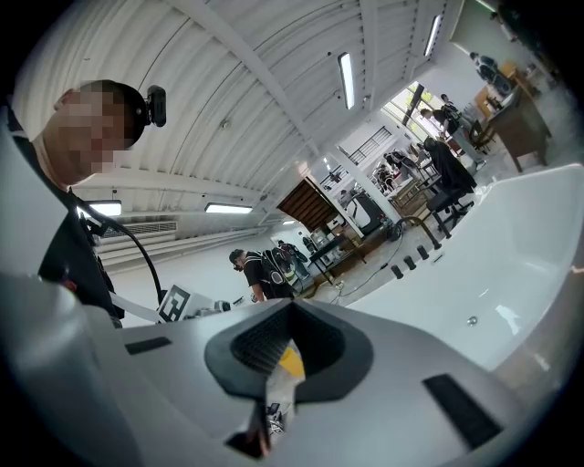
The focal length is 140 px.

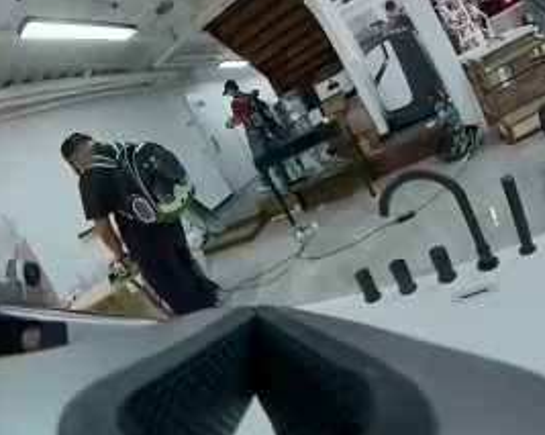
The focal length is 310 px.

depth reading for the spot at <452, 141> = 2.4m
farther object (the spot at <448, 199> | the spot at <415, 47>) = the spot at <415, 47>
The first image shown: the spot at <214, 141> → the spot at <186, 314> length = 2.0m
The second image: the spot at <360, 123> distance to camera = 3.1m
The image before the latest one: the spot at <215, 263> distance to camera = 2.9m
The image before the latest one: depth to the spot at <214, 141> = 1.5m
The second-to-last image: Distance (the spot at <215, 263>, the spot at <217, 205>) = 1.5m
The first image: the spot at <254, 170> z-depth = 2.4m
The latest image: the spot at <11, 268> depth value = 0.2m
